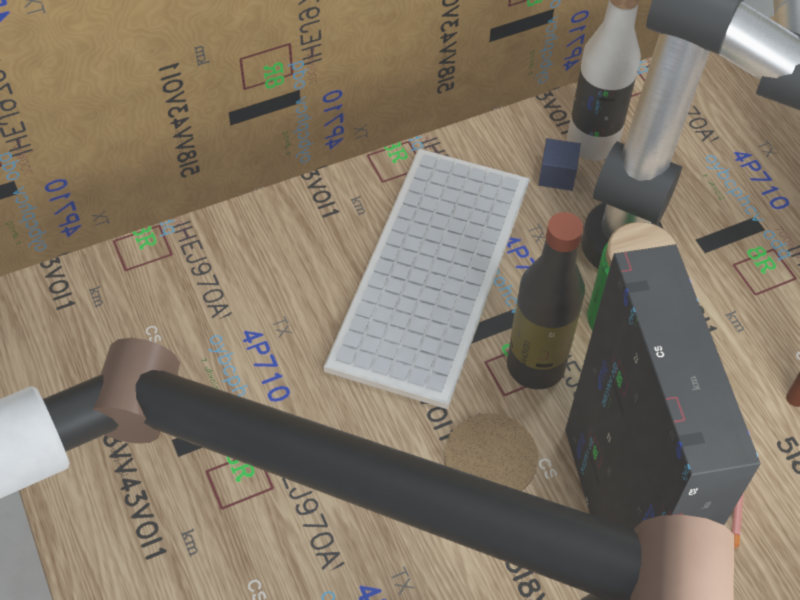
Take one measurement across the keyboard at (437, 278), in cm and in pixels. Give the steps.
Actual span ≈ 12.9 cm
Edges: (372, 255), (487, 296)
Span in pixels = √((487 − 372)² + (296 − 255)²) = 122 px
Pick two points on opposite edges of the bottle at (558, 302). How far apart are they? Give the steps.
Actual span ≈ 5.8 cm
Edges: (518, 295), (581, 306)
Span in pixels = √((581 − 518)² + (306 − 295)²) = 64 px
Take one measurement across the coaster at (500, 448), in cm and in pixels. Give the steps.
Actual span ≈ 8.7 cm
Edges: (451, 432), (537, 461)
Span in pixels = √((537 − 451)² + (461 − 432)²) = 91 px
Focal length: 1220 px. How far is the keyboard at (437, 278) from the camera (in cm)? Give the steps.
Depth = focal length × actual span / span in pixels = 1220 × 12.9 / 122 = 129.0 cm
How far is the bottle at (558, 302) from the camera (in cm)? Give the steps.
Depth = focal length × actual span / span in pixels = 1220 × 5.8 / 64 = 110.6 cm
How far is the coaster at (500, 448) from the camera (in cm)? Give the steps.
Depth = focal length × actual span / span in pixels = 1220 × 8.7 / 91 = 116.6 cm
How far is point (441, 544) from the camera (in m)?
1.126
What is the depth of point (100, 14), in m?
1.358
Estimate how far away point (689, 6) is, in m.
1.061
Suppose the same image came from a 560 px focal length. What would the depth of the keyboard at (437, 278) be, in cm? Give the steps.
Depth = focal length × actual span / span in pixels = 560 × 12.9 / 122 = 59.2 cm
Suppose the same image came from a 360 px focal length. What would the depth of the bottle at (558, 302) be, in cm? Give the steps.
Depth = focal length × actual span / span in pixels = 360 × 5.8 / 64 = 32.6 cm
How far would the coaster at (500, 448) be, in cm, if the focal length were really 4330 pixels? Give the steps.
Depth = focal length × actual span / span in pixels = 4330 × 8.7 / 91 = 414.0 cm
